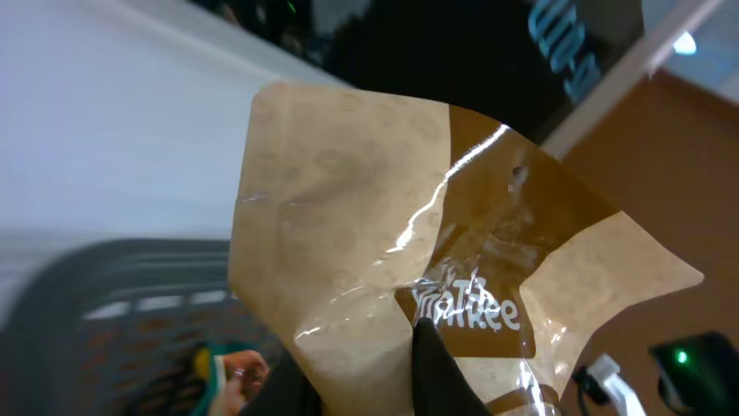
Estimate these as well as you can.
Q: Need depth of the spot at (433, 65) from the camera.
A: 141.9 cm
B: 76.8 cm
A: B
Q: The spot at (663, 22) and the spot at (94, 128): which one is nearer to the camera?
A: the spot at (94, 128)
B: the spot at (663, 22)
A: A
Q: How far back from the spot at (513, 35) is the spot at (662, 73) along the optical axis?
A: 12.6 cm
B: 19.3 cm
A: B
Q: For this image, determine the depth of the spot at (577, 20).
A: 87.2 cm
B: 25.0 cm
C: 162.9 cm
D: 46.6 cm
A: A
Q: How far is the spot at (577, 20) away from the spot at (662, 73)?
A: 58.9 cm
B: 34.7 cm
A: B
